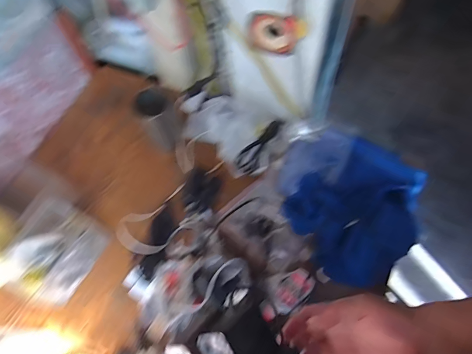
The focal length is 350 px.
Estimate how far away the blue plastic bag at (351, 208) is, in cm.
57.8
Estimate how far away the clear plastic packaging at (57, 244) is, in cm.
57.4
